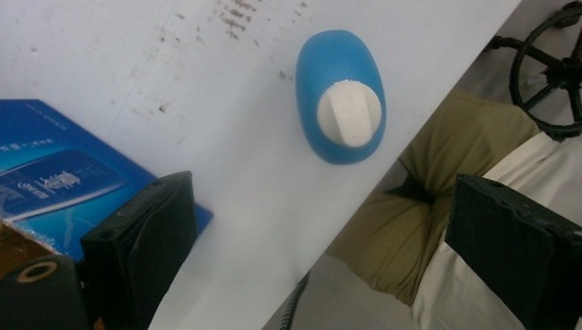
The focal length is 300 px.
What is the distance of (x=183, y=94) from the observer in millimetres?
341

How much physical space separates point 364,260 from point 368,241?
0.036 meters

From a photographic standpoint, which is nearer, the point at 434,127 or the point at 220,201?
the point at 220,201

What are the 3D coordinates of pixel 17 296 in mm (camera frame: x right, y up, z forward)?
(-50, -24, 54)

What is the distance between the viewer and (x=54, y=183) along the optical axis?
0.251 meters

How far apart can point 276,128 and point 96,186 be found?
0.191 m

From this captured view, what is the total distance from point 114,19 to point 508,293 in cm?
40.2

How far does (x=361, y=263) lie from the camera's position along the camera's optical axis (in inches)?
20.68

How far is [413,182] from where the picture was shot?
1.932ft

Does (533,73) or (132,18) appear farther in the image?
(533,73)

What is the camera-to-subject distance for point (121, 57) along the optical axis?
334mm

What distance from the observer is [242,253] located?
1.261 ft

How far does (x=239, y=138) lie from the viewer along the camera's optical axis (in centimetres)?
35.0

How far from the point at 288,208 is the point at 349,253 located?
0.225 meters

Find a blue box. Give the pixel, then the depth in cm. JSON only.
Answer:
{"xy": [47, 176], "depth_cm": 25.3}

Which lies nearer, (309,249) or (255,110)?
(255,110)

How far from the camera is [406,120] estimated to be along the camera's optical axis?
1.115 feet

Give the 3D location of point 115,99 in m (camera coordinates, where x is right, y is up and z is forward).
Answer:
(-0.204, 0.077, 0.345)
